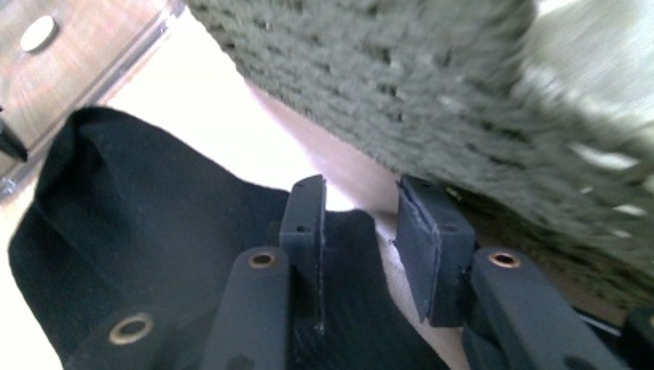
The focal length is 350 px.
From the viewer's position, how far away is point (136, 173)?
0.580 ft

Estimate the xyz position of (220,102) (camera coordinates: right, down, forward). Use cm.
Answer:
(-5.8, -4.5, 19.0)

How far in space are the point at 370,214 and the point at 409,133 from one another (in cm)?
3.7

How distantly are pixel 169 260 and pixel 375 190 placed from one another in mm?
90

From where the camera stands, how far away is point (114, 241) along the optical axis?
164 millimetres

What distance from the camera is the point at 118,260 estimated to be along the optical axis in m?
0.156

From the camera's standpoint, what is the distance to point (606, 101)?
0.052 meters

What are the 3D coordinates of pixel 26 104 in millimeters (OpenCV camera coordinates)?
(-235, -63, 272)

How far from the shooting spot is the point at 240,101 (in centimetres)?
18.5

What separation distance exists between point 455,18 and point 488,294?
0.048 m

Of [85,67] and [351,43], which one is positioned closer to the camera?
[351,43]

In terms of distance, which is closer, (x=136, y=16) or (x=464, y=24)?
(x=464, y=24)

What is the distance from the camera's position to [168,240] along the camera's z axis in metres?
0.152

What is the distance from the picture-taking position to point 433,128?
0.284 feet

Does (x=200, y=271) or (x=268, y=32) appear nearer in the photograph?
(x=268, y=32)

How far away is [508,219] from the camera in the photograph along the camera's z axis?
0.322 ft

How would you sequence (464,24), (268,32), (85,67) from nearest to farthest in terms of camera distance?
(464,24) → (268,32) → (85,67)

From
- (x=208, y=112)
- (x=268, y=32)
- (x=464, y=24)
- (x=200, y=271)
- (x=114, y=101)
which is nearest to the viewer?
(x=464, y=24)

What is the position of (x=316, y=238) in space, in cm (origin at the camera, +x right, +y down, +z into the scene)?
(-0.2, 1.2, 7.5)

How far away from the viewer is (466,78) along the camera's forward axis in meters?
0.063

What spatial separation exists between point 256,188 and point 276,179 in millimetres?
10

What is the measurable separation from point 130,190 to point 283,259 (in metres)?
0.137

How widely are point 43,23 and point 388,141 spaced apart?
36.6cm
